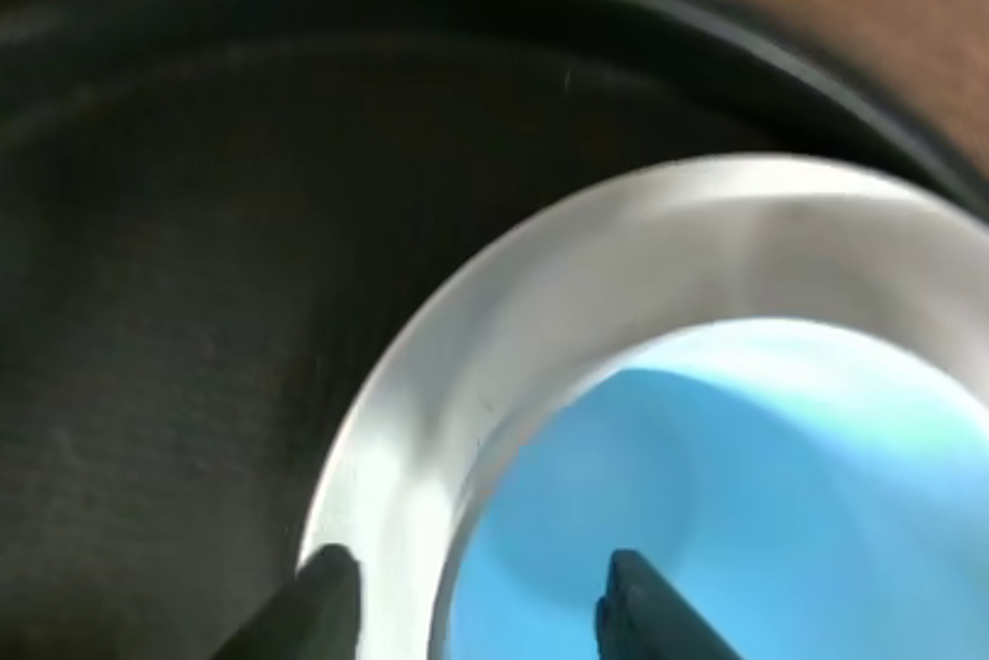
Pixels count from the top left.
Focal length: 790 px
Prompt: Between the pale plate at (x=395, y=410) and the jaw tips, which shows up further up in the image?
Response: In the image, the pale plate at (x=395, y=410) appears further up.

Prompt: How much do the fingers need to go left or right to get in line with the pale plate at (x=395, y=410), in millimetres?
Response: Just about 15 mm to the left.

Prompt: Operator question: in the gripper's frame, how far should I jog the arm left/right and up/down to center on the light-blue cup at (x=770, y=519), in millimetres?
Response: The gripper should go 63 mm to the right and 41 mm down.

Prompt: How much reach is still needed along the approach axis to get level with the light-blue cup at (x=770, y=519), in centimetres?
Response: Roughly 6.1 cm ahead of the tips.

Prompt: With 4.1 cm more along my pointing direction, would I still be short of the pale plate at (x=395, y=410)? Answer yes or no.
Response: Yes.

